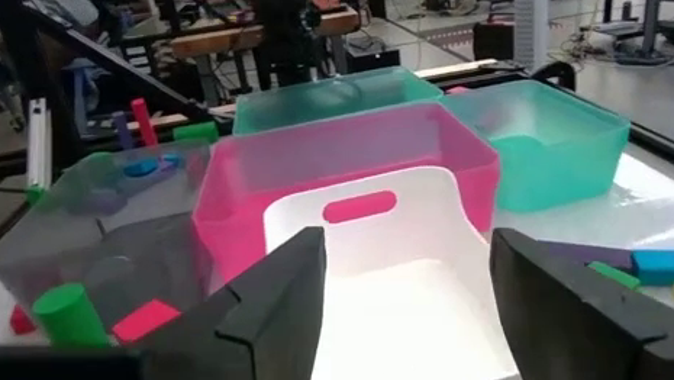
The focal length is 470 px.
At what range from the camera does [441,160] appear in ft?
1.76

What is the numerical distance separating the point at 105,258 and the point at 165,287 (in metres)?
0.05

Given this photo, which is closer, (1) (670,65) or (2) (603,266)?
(2) (603,266)

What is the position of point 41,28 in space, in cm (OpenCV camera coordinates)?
(-41.8, -22.9, 67.6)

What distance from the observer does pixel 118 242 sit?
0.34 metres

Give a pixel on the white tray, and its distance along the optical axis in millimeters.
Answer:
[379,286], 366 millimeters

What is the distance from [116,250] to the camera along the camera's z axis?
33.9 cm

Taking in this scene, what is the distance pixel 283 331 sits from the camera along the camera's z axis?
7.5 centimetres

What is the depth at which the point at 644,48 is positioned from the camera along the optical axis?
3446 millimetres

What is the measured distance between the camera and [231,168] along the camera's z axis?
1.725ft

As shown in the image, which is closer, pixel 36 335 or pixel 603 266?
pixel 603 266

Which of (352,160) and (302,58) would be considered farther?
(302,58)

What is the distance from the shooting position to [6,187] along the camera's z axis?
0.71 metres

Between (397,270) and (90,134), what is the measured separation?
0.62 m

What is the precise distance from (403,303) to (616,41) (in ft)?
14.30

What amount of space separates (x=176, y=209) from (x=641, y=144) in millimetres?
522

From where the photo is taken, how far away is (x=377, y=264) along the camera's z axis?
1.263 feet

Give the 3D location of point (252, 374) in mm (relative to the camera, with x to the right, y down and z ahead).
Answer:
(-11, 24, 62)
